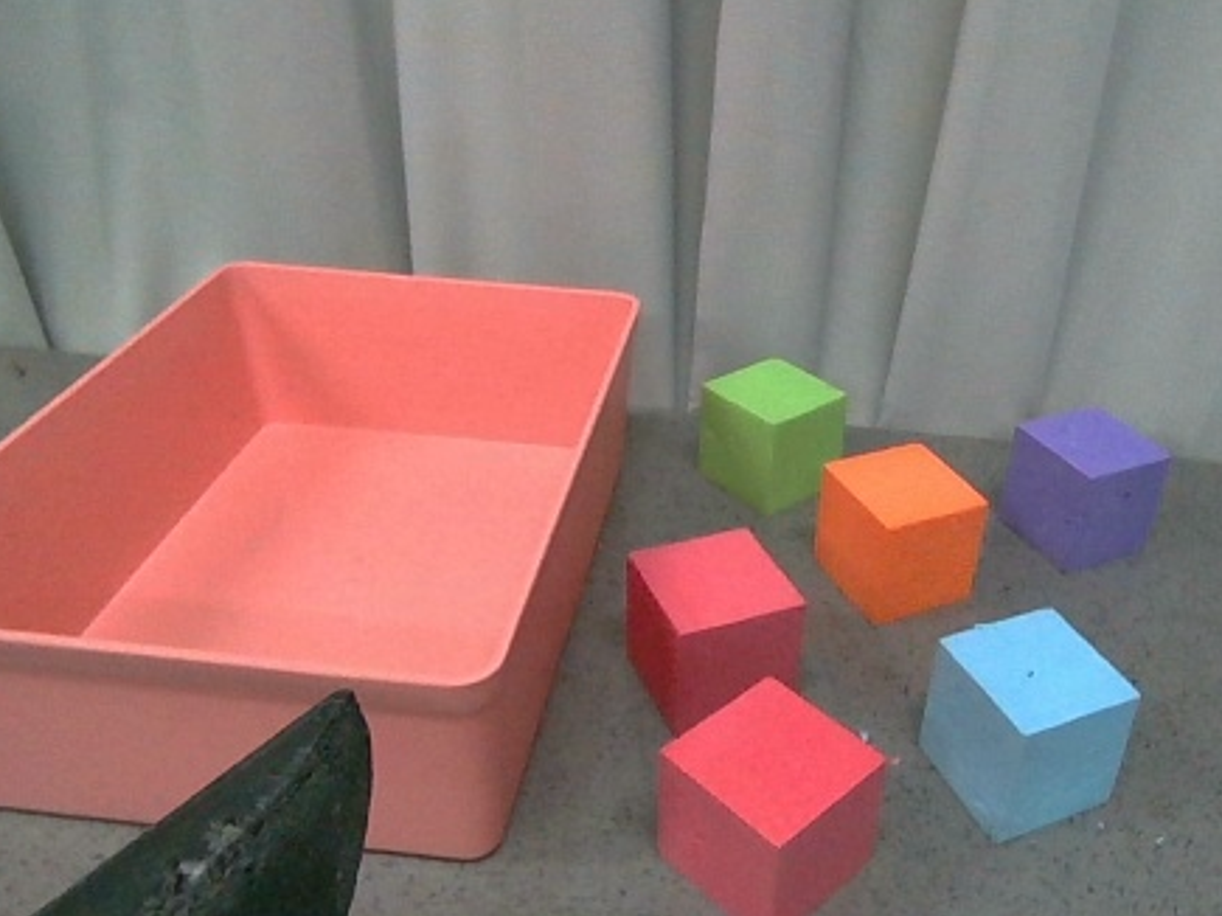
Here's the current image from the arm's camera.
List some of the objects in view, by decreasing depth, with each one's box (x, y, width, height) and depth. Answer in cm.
green cube: [699, 360, 147, 154], 61.8 cm
purple cube: [1000, 407, 169, 163], 58.6 cm
orange cube: [815, 444, 174, 180], 53.2 cm
red cube: [626, 528, 180, 205], 46.3 cm
light blue cube: [921, 610, 220, 233], 41.9 cm

